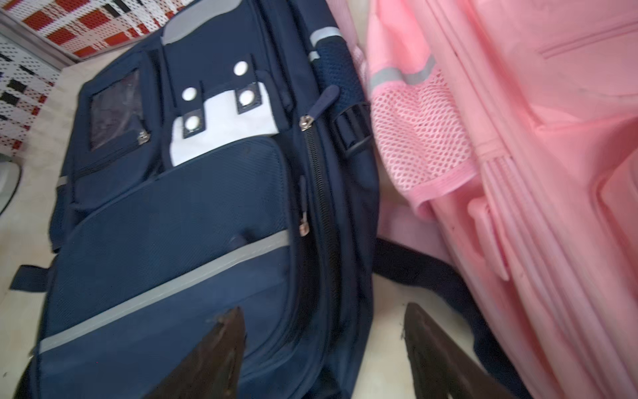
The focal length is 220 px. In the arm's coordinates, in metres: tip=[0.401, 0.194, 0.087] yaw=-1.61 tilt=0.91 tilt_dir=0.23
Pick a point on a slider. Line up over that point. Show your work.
Slider: at (306, 122)
Spot straight below the gripper: (344, 319)
Error right in the picture ≈ -0.021 m
Error up in the picture ≈ 0.128 m
Picture right, in the arm's axes = (cos(yaw), sin(yaw)) = (cos(-1.61), sin(-1.61)) = (-0.039, -0.999)
Picture up, in the arm's axes = (-sin(yaw), cos(yaw)) = (0.999, -0.039)
Move = error right × picture right + error up × picture up = -0.021 × (-0.039, -0.999) + 0.128 × (0.999, -0.039) = (0.129, 0.016) m
Goal = tip + move = (0.401, 0.194) + (0.129, 0.016) = (0.530, 0.210) m
Distance to move = √(0.129² + 0.016²) = 0.130 m
Lined up already (within 0.02 m)? 0.130 ≥ 0.02, so no
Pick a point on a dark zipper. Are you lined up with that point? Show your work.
Dark zipper: at (319, 186)
Spot straight below the gripper: (344, 319)
Error right in the picture ≈ -0.012 m
Error up in the picture ≈ 0.079 m
Picture right, in the arm's axes = (cos(yaw), sin(yaw)) = (cos(-1.61), sin(-1.61)) = (-0.039, -0.999)
Picture up, in the arm's axes = (-sin(yaw), cos(yaw)) = (0.999, -0.039)
Move = error right × picture right + error up × picture up = -0.012 × (-0.039, -0.999) + 0.079 × (0.999, -0.039) = (0.079, 0.009) m
Goal = tip + move = (0.401, 0.194) + (0.079, 0.009) = (0.480, 0.203) m
Distance to move = √(0.079² + 0.009²) = 0.080 m
Lined up (within 0.02 m)? 0.080 ≥ 0.02, so no
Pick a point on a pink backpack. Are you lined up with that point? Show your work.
Pink backpack: at (517, 172)
Spot straight below the gripper: (344, 319)
Error right in the picture ≈ 0.092 m
Error up in the picture ≈ 0.061 m
Picture right, in the arm's axes = (cos(yaw), sin(yaw)) = (cos(-1.61), sin(-1.61)) = (-0.039, -0.999)
Picture up, in the arm's axes = (-sin(yaw), cos(yaw)) = (0.999, -0.039)
Move = error right × picture right + error up × picture up = 0.092 × (-0.039, -0.999) + 0.061 × (0.999, -0.039) = (0.057, -0.094) m
Goal = tip + move = (0.401, 0.194) + (0.057, -0.094) = (0.458, 0.100) m
Distance to move = √(0.057² + (-0.094)²) = 0.110 m
Lined up (within 0.02 m)? 0.110 ≥ 0.02, so no
